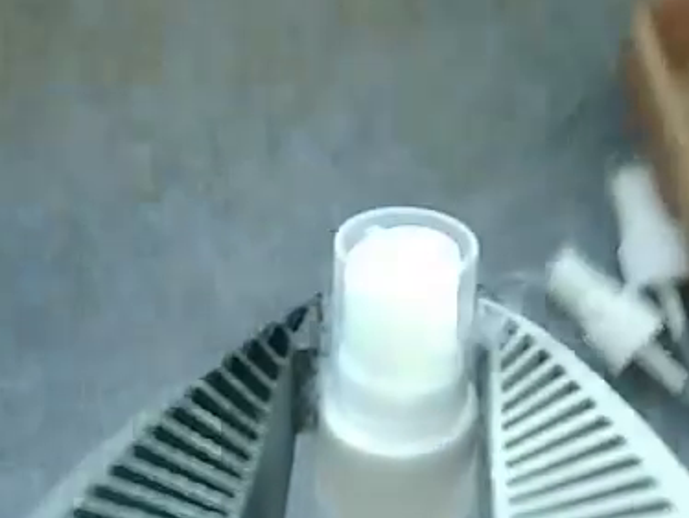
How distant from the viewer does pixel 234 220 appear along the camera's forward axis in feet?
1.076

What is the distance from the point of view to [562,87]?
316 mm

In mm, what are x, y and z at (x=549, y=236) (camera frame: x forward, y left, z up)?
(304, -76, 8)

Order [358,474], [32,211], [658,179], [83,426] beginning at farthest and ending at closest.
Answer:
[32,211] > [83,426] > [658,179] > [358,474]

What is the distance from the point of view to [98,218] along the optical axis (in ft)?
1.111

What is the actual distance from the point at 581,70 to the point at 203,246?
0.532ft

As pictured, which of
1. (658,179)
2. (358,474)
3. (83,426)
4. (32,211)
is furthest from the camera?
(32,211)

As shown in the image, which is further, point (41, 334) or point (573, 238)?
point (41, 334)

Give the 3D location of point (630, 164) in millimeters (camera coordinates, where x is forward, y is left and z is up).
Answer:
(305, -106, 35)

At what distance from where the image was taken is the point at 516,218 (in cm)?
30.8

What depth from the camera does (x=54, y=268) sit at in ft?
1.105

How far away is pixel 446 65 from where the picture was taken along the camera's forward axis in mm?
326

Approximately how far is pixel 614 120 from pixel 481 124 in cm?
5.0

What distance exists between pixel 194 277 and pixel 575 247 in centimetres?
14.5

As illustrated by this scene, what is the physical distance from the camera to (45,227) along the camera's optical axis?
34.2 centimetres

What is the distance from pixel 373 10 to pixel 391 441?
10.11 inches

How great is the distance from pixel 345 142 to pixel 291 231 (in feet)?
0.135

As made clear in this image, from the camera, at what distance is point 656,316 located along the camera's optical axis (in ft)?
0.918

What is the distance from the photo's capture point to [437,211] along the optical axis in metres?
0.314

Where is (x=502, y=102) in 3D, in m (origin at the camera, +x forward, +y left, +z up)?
(0.319, -0.061, 0.061)

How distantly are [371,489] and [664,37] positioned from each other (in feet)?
0.765

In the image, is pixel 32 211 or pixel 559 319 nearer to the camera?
pixel 559 319
